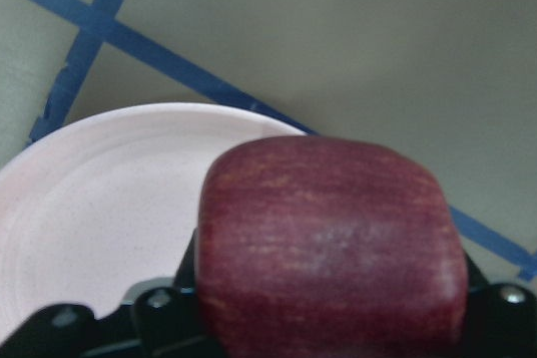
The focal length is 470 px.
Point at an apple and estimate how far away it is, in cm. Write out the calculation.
Pixel: (333, 276)
Edges: (195, 257), (463, 257)
Apparent size = 463 − 195 = 268 px
True size ≈ 6.8 cm
Depth = focal length × true size ÷ apparent size = 470 × 6.8 ÷ 268 = 11.9 cm
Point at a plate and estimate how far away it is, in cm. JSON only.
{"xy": [88, 216], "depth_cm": 20.8}
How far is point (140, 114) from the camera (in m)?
0.178
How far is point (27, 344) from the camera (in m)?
0.091
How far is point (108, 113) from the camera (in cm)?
17.4
